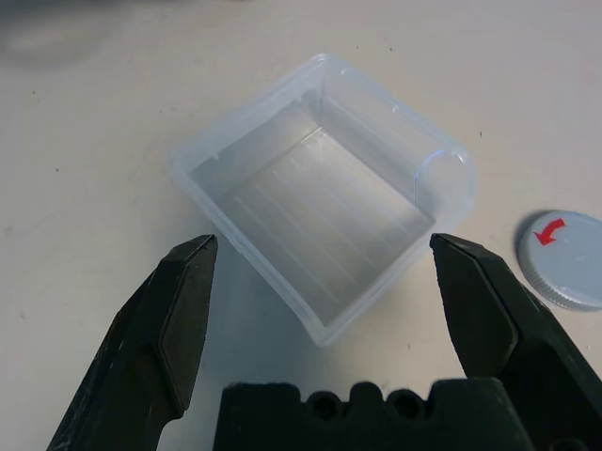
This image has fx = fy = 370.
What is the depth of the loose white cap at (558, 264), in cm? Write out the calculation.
True size: about 4.8 cm
Edges: (558, 209), (558, 304)
Size in pixels = 304 - 209 = 95 px
Distance from the camera = focal length * true size / size in pixels = 370 * 4.8 / 95 = 18.7 cm
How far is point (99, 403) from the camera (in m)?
0.07
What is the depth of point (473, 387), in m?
0.06
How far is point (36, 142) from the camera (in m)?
0.24
